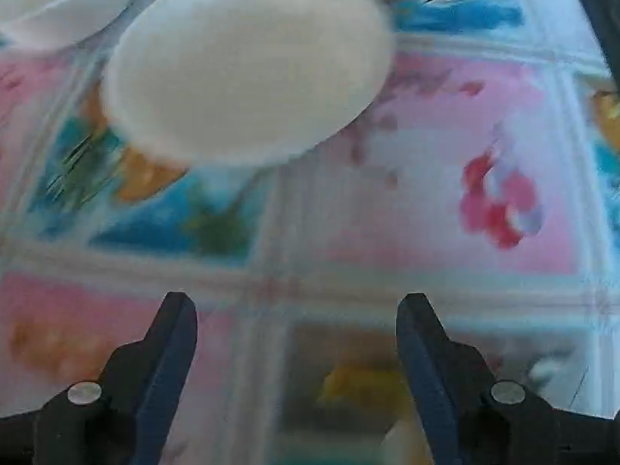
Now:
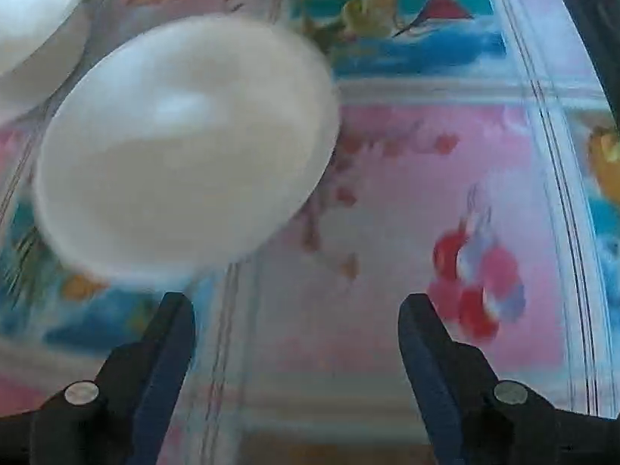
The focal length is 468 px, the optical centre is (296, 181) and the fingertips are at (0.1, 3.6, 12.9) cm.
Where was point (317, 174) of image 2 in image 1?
[365, 100]
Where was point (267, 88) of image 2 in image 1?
[324, 27]
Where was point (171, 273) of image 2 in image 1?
[226, 180]
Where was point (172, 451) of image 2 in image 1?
[220, 342]
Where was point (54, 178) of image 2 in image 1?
[121, 89]
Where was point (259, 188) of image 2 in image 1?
[311, 109]
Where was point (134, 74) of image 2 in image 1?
[200, 6]
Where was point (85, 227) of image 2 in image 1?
[149, 134]
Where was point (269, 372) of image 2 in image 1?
[319, 266]
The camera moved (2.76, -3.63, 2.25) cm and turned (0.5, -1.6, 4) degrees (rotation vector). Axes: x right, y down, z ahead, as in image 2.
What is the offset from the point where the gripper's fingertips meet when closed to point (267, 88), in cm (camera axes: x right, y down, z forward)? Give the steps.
In image 1: (324, 27)
Lens distortion: too large to triangulate
Estimated depth ≈ 20.6 cm
Right of the camera = (x - centre x) × depth / focal length = (267 - 296) × 20.6 / 468 = -1.3 cm
Down from the camera = (y - centre y) × depth / focal length = (88 - 181) × 20.6 / 468 = -4.1 cm
Offset = (right, down, depth) - fingertips = (-1.3, -4.1, 20.6) - (0.1, 3.6, 12.9) = (-1.4, -7.7, 7.7) cm
Between the fingers? no
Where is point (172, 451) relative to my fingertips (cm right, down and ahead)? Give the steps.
In image 1: (220, 342)
Lens distortion: too large to triangulate
Estimated depth ≈ 15.3 cm
Right of the camera ≈ -4.8 cm
Down from the camera ≈ 10.3 cm
Offset = (right, down, depth) - fingertips = (-4.8, 10.3, 15.3) - (0.1, 3.6, 12.9) = (-4.9, 6.7, 2.4) cm
Between the fingers? no
